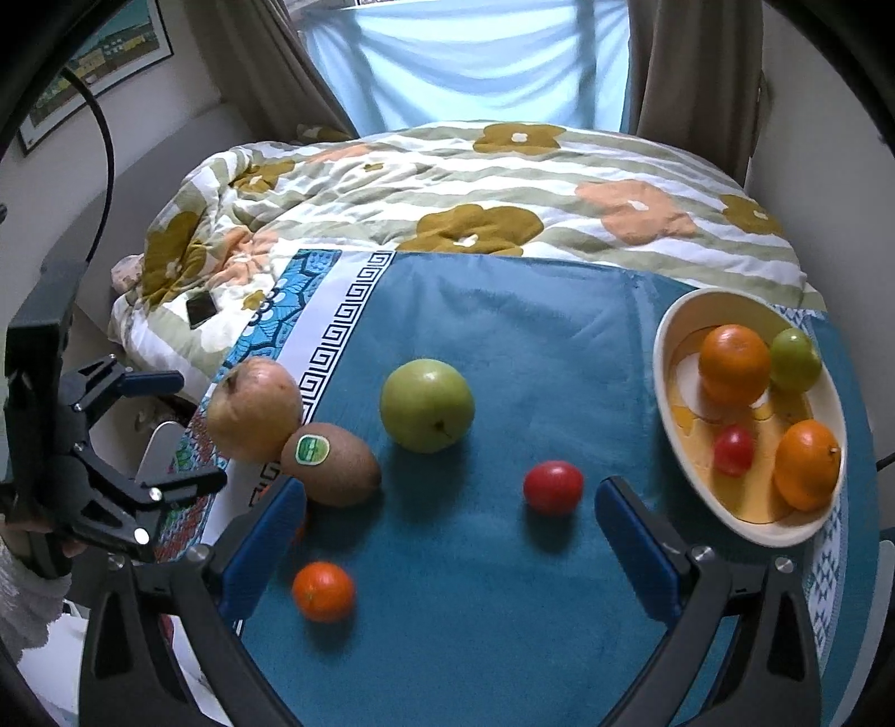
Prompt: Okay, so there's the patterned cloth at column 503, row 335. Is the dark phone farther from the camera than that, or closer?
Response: farther

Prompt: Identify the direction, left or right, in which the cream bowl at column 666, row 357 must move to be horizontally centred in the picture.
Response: left

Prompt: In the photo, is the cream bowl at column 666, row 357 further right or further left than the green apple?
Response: right

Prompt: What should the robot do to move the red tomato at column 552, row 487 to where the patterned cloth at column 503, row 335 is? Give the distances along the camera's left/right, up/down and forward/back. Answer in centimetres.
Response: left: 1.3 / up: 8.9 / forward: 8.5

